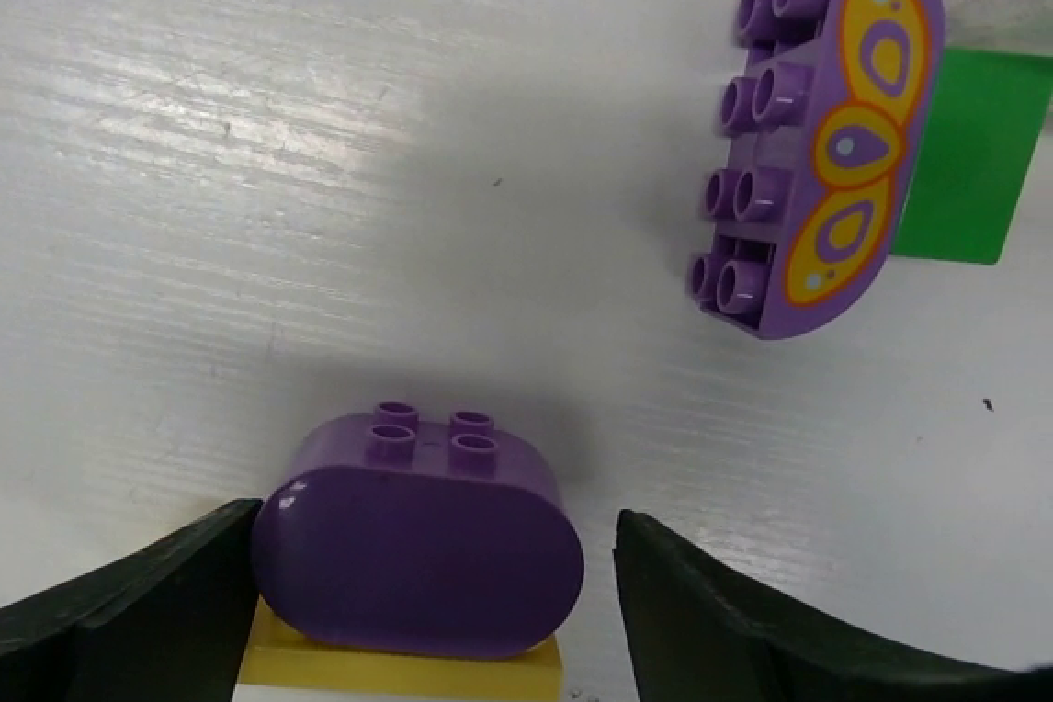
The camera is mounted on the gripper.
Question: If this photo were mirrored by mistake, on which side of the yellow lego at x=283, y=656 would the green lego brick at x=989, y=105 appear, left or right? Format: JSON
Answer: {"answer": "left"}

Question: Rotating the picture 90 degrees counterclockwise, which would sit farther left, the yellow lego at x=283, y=656 or the green lego brick at x=989, y=105? Format: JSON
Answer: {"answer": "the green lego brick"}

Question: Suppose the green lego brick at x=989, y=105 gets carried past the purple oval lego at x=441, y=554 to its far side. Would it go right or left across the image? Format: JSON
Answer: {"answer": "left"}

Question: An arrow drawn on the photo from the purple oval lego at x=441, y=554 to the yellow lego at x=283, y=656 points which way horizontally, right or left? Format: JSON
Answer: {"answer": "left"}

